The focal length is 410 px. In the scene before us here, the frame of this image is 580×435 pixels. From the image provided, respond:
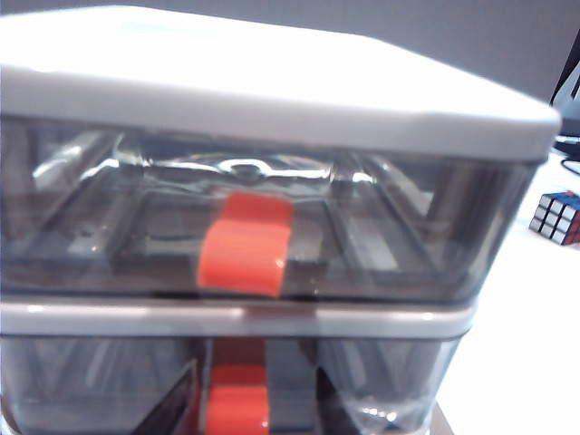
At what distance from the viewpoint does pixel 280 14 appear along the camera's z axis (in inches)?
17.98

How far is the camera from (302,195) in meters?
0.094

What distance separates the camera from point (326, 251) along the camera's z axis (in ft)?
0.332

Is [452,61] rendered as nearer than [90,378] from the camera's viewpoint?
No

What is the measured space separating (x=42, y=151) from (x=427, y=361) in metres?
0.112

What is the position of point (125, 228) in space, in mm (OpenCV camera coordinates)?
(-39, 2, 94)

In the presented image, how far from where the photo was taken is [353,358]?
118 millimetres

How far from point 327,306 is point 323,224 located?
0.078 feet

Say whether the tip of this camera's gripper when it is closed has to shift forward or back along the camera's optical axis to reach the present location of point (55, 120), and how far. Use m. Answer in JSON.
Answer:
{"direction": "back", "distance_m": 0.018}

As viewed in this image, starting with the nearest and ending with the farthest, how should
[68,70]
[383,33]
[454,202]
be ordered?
[68,70]
[454,202]
[383,33]

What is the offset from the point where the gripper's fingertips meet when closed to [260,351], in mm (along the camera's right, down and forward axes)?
(-1, -2, 15)

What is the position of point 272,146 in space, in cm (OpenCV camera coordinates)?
(-0.5, -1.5, 8.3)

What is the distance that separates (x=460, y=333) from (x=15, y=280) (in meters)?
0.114

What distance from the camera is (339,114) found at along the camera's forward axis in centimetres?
8.1

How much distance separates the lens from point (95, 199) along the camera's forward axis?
0.090 metres

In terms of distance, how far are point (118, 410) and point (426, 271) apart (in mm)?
92

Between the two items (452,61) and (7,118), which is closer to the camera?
(7,118)

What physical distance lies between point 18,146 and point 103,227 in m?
0.023

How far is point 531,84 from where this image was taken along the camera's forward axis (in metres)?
0.568

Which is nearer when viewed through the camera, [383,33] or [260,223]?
[260,223]

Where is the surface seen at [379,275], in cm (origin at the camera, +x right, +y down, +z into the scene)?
(2.1, 1.5, 10.7)

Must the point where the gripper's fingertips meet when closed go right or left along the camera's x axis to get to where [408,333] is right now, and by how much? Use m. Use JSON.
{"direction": "right", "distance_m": 0.039}

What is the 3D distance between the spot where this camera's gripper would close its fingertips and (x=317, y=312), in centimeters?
2.3

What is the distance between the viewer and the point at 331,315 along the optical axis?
0.107 metres

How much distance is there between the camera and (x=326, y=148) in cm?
8.5

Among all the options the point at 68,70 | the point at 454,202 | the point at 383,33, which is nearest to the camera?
the point at 68,70

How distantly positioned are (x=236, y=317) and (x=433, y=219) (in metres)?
0.055
